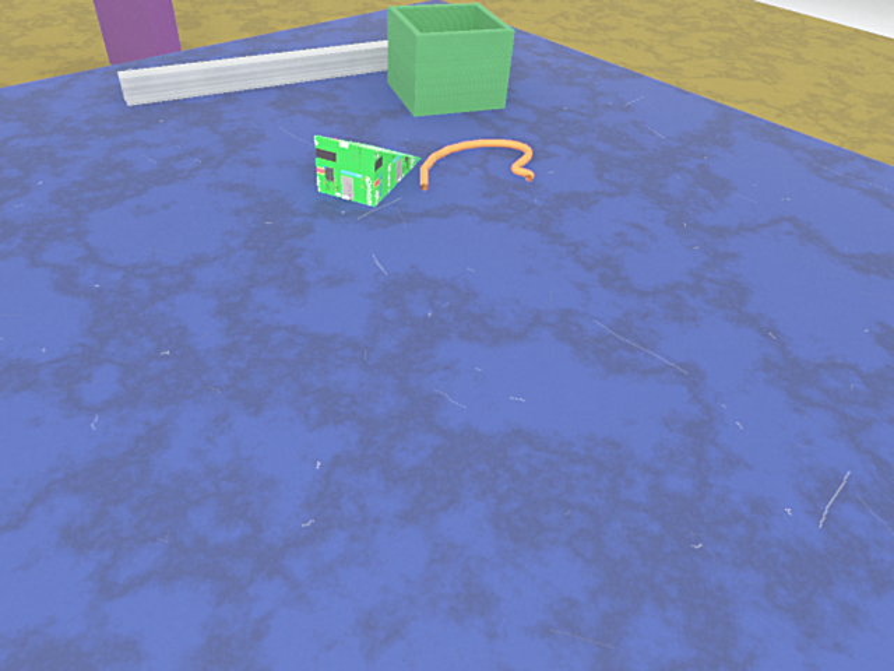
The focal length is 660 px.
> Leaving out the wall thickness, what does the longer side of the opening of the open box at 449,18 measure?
7.7 cm
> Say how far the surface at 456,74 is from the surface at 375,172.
17.7 cm
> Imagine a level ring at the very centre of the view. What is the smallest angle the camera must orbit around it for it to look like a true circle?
48°
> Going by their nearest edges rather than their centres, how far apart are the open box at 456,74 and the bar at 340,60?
2.9 cm
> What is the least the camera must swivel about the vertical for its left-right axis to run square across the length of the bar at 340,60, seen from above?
56°
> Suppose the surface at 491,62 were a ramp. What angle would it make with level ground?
90°
